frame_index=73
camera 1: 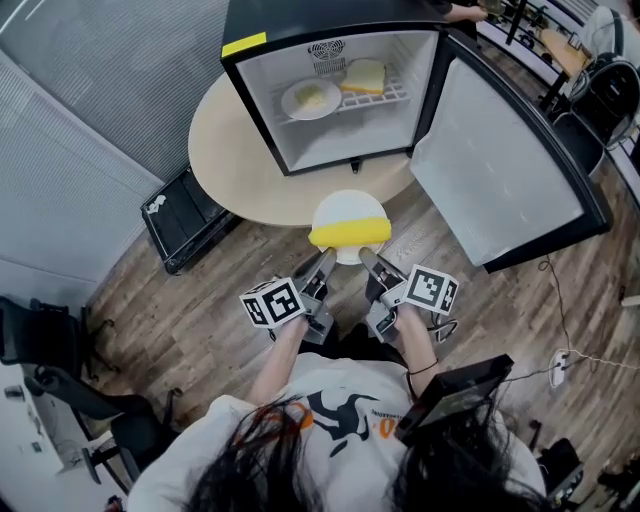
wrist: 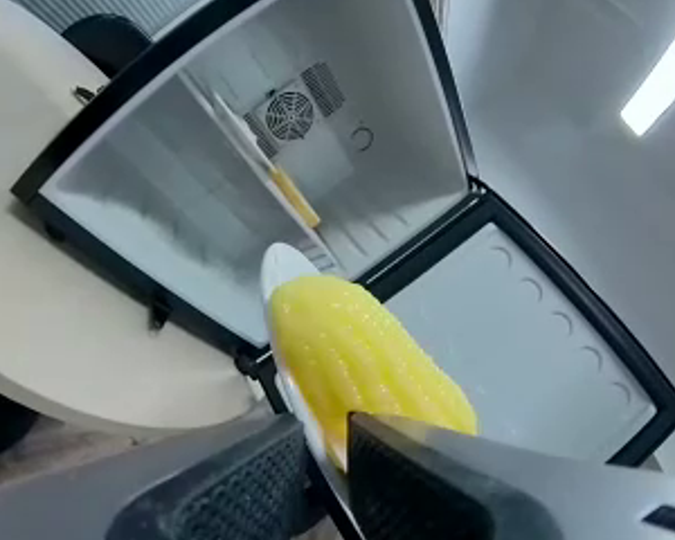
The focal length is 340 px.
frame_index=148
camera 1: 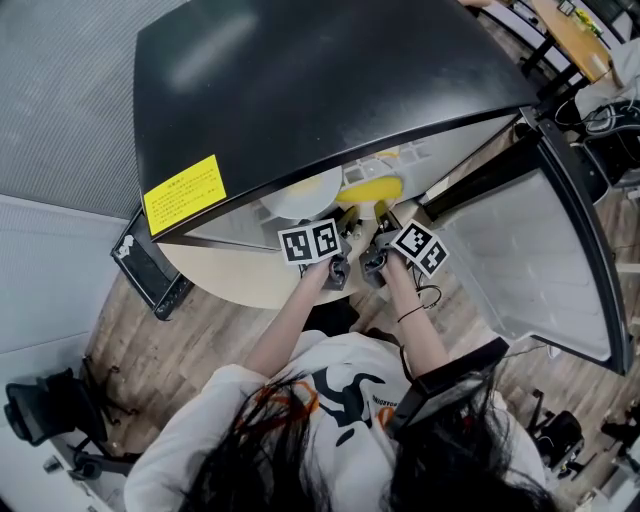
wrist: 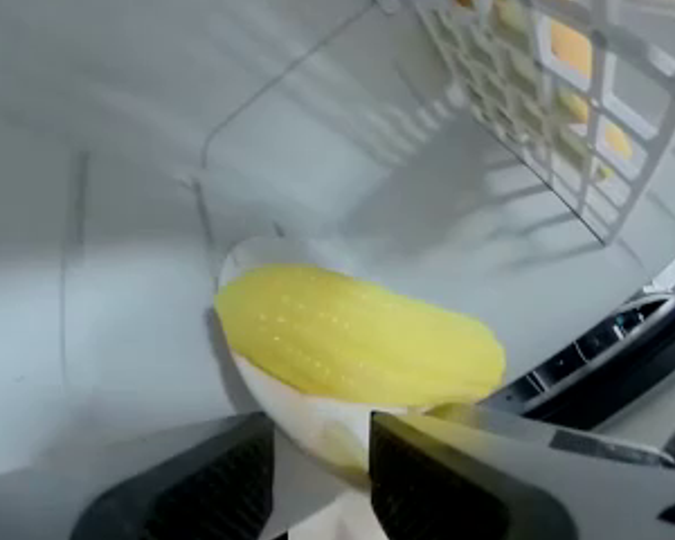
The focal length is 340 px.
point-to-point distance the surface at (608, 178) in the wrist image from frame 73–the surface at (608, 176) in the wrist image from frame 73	0.7 in
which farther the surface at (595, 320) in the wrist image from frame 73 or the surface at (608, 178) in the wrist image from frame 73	The surface at (608, 178) in the wrist image from frame 73
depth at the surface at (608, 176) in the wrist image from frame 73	91.5 in
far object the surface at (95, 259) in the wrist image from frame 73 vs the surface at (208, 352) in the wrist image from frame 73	The surface at (208, 352) in the wrist image from frame 73
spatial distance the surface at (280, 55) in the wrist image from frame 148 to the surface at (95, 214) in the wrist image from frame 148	5.1 in
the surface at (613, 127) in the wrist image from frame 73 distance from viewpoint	85.6 in
